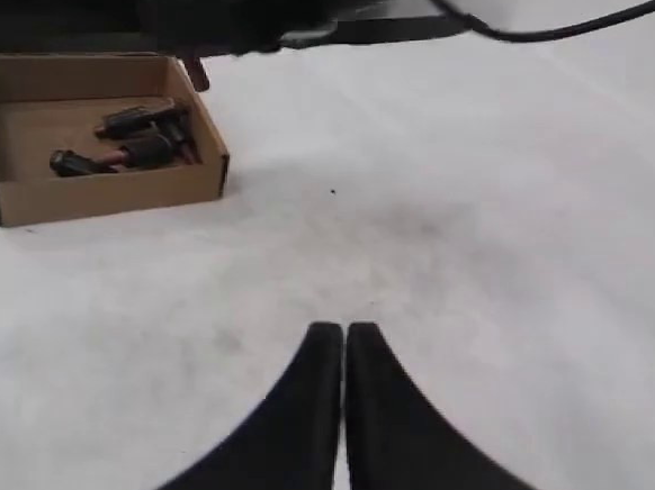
(1) Work out how far the point at (261, 12) is from the point at (572, 179). (Unit: cm) Round it.
Solution: 43 cm
(2) Along the camera's optical axis, how much farther is the point at (113, 360) than the point at (346, 413) in cm? Round it.
Solution: 20 cm
(3) What distance separates the point at (630, 87) from the camera in cm? Round it.
Solution: 72 cm
(4) What's the camera depth reading for the point at (572, 179) in cm? Round it.
Solution: 56 cm
(5) Please tell me the depth of the point at (222, 404) as seen from the camera. (Unit: cm) Round it.
Solution: 31 cm
